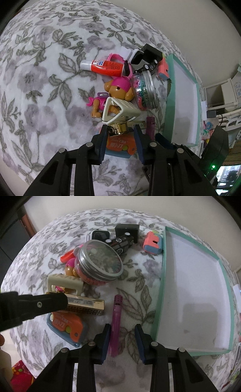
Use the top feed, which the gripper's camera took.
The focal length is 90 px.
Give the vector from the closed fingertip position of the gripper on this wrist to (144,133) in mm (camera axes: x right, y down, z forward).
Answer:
(51, 27, 51)

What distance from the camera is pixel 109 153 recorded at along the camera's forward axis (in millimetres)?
131

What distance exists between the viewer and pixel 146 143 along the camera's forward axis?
0.256ft

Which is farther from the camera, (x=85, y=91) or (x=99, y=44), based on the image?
(x=99, y=44)

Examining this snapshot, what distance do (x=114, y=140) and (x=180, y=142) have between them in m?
0.24

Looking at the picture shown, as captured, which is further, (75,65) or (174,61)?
(174,61)

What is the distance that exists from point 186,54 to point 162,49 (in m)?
0.27

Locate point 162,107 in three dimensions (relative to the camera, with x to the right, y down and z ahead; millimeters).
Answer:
(108, 11, 219)

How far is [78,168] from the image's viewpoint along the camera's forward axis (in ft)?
0.15

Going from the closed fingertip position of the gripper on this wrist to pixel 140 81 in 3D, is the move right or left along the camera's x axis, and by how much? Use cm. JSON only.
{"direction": "right", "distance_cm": 3.2}

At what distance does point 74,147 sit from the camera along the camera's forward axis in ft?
0.41

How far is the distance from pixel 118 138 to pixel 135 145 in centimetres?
3.5

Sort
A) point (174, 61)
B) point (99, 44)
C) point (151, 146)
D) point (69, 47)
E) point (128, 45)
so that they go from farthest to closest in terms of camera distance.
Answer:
point (174, 61)
point (128, 45)
point (99, 44)
point (69, 47)
point (151, 146)

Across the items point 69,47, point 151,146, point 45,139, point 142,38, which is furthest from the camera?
point 142,38

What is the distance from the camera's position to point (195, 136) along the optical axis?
0.27 metres

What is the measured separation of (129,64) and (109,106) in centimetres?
10.2

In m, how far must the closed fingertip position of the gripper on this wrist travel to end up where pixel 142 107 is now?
0.05

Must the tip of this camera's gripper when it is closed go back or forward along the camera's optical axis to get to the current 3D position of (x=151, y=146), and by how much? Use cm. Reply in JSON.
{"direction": "back", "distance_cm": 6.0}

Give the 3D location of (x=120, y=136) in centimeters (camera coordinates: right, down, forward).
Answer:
(0.1, 5.1, 13.8)

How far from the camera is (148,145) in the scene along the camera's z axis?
7.3 cm

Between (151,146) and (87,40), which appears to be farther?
(87,40)

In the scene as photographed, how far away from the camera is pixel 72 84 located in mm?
139

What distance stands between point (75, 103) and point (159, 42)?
0.36 metres

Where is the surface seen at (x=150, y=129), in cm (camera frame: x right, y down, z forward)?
(6.4, 5.4, 17.9)

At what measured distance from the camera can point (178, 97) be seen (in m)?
0.26

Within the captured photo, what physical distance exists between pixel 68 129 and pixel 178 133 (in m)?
0.29

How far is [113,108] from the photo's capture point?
0.13m
